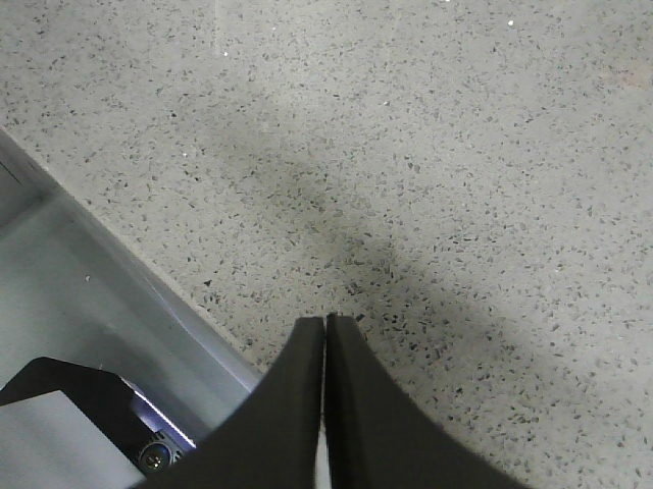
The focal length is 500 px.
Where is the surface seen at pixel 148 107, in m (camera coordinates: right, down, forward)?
(-0.088, -0.063, 0.254)

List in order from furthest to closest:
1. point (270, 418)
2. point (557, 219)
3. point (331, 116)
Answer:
point (331, 116)
point (557, 219)
point (270, 418)

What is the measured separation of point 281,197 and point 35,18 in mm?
174

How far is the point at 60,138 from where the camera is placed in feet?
0.800

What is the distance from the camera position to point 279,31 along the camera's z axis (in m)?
0.280

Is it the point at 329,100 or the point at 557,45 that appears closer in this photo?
the point at 329,100

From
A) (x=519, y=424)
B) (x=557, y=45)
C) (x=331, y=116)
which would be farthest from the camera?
(x=557, y=45)

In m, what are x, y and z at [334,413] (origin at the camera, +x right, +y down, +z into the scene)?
(0.002, 0.029, 0.082)

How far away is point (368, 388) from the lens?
0.080 meters

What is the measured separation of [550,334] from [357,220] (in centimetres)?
9.5

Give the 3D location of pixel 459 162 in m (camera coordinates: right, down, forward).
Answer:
(0.067, -0.035, 0.248)

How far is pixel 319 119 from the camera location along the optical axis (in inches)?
10.09

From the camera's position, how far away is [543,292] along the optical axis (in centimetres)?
22.0

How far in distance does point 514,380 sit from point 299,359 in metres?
0.144

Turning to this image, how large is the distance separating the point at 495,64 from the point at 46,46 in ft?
0.790

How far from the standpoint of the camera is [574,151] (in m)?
0.254

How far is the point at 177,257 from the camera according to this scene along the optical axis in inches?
8.65

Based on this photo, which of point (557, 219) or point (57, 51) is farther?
point (57, 51)

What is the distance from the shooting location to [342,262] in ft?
0.729

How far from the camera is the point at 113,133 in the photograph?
24.6 centimetres

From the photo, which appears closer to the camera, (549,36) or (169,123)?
(169,123)

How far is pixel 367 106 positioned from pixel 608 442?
183 mm

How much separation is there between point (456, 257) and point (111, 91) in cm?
18.9
